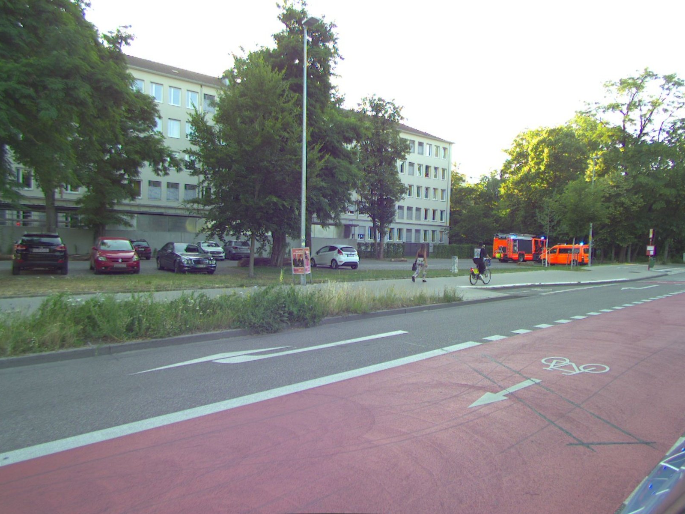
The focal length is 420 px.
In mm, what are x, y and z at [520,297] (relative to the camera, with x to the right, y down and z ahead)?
(5981, 1297, 14431)

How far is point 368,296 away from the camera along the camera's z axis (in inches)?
419

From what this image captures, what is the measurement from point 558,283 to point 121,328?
763 inches

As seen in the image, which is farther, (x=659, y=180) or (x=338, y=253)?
(x=659, y=180)

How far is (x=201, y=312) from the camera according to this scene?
7.78 meters

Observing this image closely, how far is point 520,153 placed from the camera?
2701 inches

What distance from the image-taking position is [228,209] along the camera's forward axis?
1787cm

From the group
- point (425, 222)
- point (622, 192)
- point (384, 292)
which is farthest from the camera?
point (425, 222)

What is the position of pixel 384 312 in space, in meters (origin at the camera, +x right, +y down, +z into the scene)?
(1.00, 1.27, 10.21)

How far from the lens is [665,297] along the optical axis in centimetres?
1457

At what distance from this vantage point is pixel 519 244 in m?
47.8

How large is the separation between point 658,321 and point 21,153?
59.1 ft

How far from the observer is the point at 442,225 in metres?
67.6

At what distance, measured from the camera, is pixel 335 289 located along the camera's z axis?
10.6 m

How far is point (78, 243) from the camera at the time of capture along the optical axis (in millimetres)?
31243

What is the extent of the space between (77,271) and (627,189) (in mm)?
51198

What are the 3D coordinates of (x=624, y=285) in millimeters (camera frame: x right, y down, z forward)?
(12530, 1240, 19192)

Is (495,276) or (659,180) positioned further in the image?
(659,180)

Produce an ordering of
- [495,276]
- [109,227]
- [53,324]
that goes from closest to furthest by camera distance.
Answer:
[53,324] < [495,276] < [109,227]

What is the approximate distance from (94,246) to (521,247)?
42737 mm

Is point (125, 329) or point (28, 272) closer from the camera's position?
point (125, 329)

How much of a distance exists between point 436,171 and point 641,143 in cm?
2698

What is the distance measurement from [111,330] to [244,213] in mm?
12548
